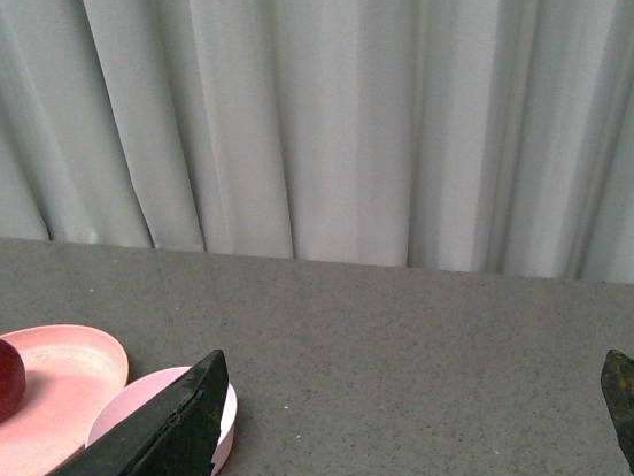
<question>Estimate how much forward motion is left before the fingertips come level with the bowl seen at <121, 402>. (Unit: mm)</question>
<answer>212 mm.</answer>
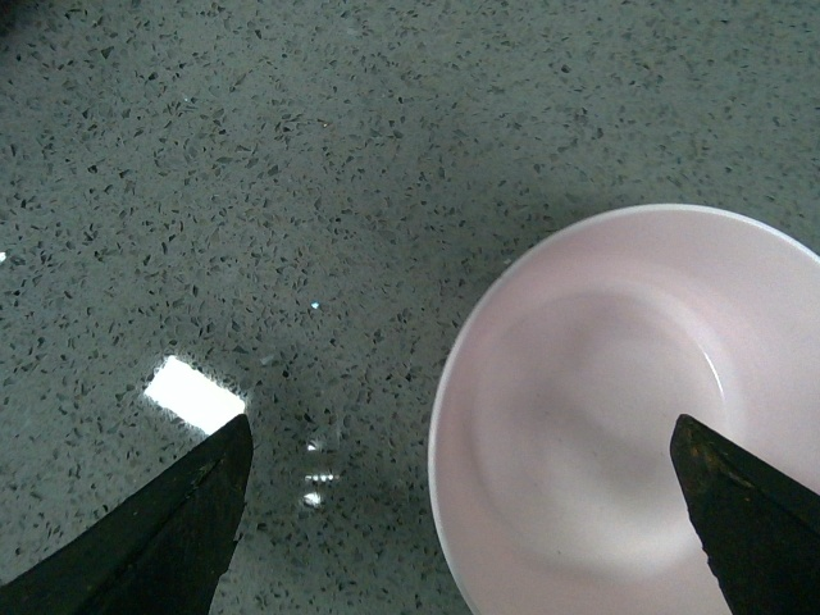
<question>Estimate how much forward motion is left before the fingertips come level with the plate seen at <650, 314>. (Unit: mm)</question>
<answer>59 mm.</answer>
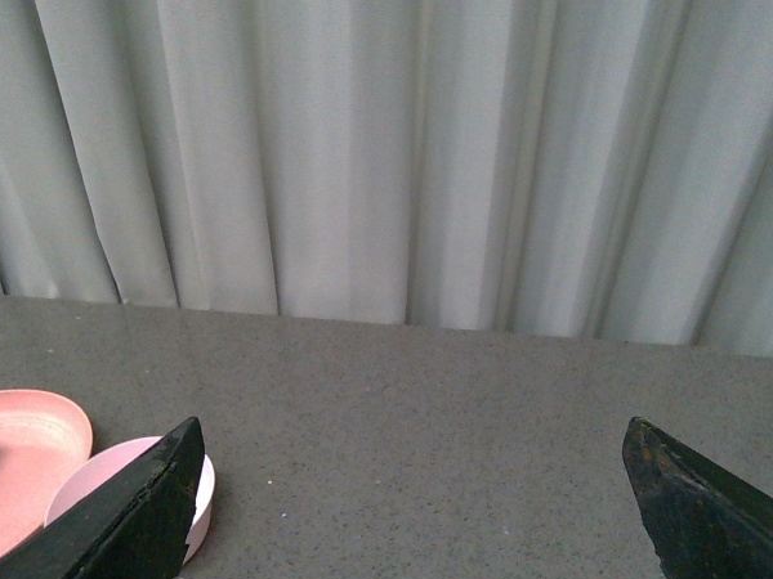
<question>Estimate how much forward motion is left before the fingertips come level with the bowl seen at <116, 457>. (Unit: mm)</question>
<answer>231 mm.</answer>
